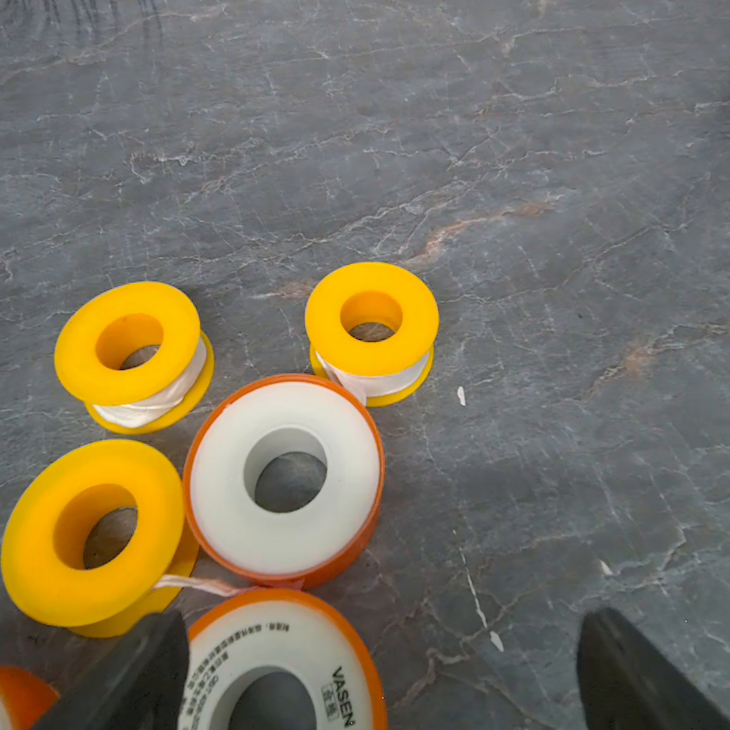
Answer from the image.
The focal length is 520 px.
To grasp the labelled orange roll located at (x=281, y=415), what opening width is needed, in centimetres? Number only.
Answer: 7.1
